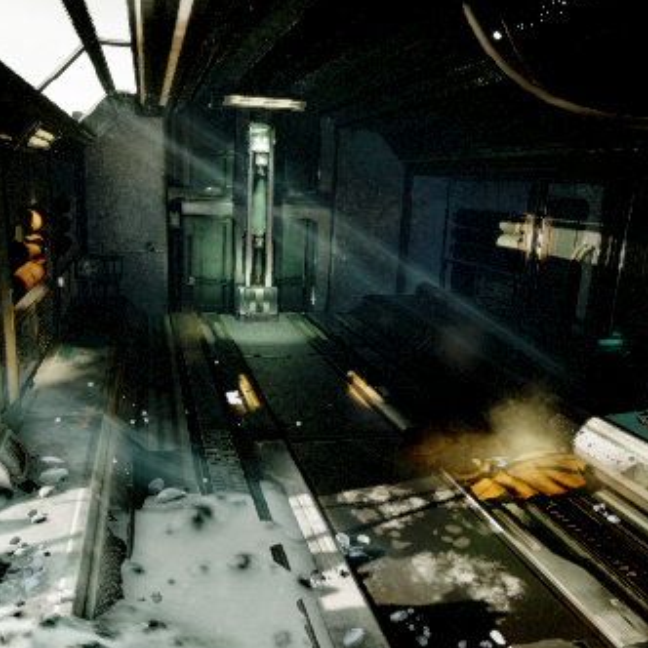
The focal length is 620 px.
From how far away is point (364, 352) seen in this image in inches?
438

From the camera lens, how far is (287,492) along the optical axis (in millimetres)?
5863

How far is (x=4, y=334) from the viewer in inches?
224

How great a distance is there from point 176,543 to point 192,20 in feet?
13.3

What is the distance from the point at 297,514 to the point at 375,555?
0.82m

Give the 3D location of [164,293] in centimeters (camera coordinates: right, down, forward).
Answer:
(-344, -63, 1334)

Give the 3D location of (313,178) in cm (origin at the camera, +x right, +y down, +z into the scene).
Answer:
(-26, -315, 1369)

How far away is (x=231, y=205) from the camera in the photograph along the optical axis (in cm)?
1331

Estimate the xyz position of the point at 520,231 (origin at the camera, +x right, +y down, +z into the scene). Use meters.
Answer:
(3.69, -1.73, 11.99)

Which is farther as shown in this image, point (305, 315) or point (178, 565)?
point (305, 315)

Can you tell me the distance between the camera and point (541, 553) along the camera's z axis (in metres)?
5.11

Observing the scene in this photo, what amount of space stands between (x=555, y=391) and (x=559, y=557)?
10.9 feet

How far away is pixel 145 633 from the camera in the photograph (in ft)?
11.6

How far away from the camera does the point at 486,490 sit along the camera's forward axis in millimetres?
5980

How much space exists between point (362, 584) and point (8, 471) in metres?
2.80

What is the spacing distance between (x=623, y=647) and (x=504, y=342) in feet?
22.2

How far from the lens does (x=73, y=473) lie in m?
5.14

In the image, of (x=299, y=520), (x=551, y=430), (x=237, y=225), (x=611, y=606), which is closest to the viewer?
(x=611, y=606)

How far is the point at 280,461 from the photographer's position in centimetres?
651

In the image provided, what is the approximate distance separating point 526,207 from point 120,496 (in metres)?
9.09

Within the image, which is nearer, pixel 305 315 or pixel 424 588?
pixel 424 588

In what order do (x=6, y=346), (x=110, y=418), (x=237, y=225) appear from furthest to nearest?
(x=237, y=225) > (x=110, y=418) > (x=6, y=346)

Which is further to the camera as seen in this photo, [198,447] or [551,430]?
[551,430]
